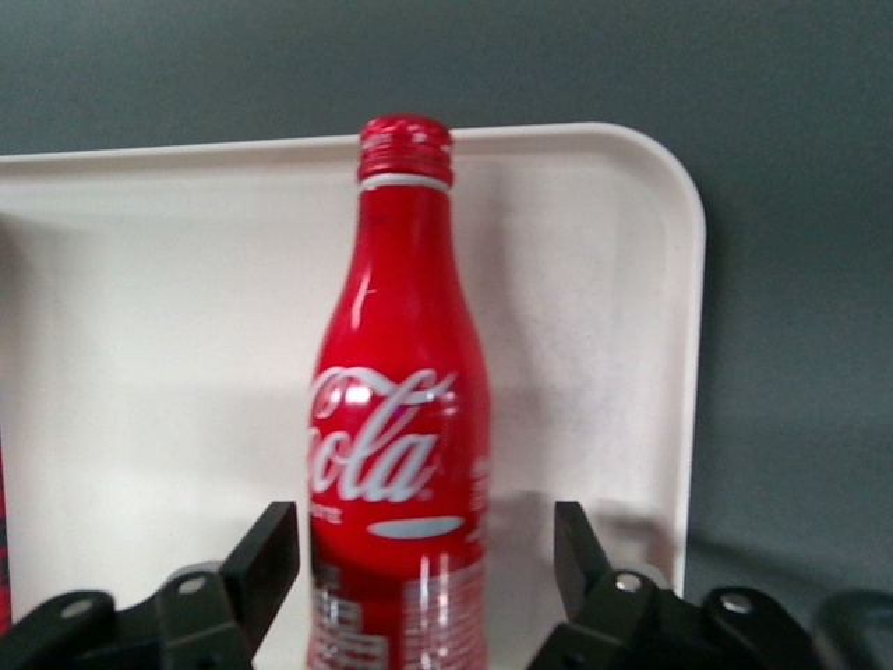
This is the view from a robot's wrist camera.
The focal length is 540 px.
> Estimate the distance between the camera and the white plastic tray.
Roughly 22.2 cm.
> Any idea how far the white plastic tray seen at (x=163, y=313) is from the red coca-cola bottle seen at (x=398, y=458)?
The distance is about 14.7 cm.
